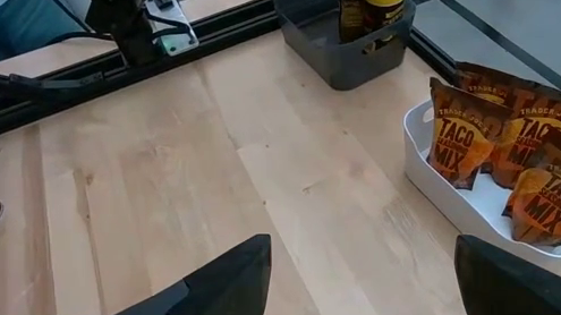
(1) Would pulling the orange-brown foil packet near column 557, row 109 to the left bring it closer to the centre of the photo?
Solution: yes
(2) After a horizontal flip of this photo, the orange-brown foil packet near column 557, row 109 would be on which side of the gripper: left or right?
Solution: left
